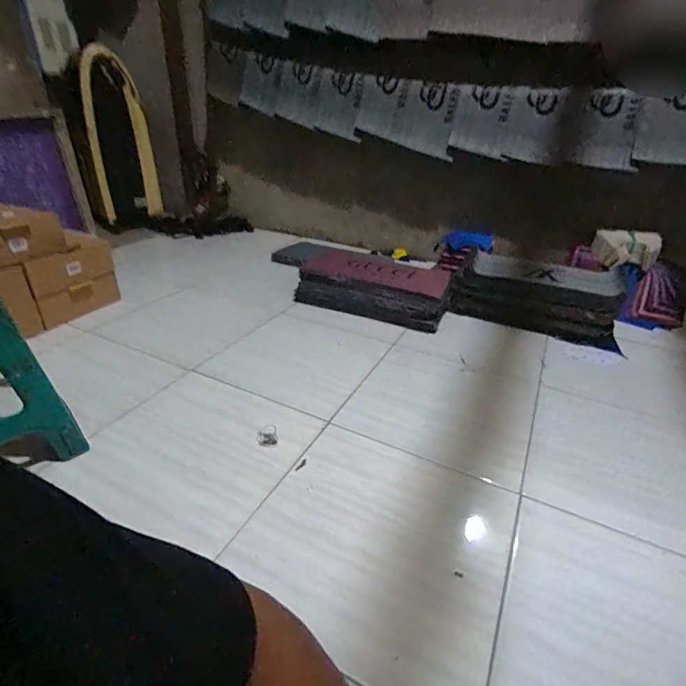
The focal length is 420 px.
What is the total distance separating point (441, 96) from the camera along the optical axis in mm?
1544

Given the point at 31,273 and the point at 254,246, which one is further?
the point at 254,246

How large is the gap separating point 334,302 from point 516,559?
0.955m

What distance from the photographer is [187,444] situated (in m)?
0.859

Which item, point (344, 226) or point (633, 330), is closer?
point (633, 330)

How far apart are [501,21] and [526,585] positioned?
5.357ft

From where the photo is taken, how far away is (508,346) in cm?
125.6

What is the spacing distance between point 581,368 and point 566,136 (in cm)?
85.3

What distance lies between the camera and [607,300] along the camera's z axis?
1.262m

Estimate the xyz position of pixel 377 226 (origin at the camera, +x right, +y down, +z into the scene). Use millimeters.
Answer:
(172, -580, 2082)

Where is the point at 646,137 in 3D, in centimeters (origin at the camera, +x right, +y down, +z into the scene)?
(96.0, -65.0, 132.1)

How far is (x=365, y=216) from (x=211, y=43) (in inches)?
38.63

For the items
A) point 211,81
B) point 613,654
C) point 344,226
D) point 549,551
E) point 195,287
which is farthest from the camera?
point 344,226

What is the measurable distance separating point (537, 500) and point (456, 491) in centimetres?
14.6

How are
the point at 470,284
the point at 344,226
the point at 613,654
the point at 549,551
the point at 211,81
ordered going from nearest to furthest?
the point at 613,654 → the point at 549,551 → the point at 470,284 → the point at 211,81 → the point at 344,226

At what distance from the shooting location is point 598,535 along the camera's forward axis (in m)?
0.701

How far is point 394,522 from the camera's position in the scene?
0.706 metres

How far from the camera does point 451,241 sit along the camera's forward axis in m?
1.881

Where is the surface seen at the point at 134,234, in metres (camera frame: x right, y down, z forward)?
(-1.056, -0.549, 2.120)

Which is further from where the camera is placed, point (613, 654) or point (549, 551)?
point (549, 551)

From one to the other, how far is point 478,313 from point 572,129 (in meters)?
0.741

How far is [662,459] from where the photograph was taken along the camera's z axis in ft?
2.900

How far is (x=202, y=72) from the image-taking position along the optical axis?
1.794 metres
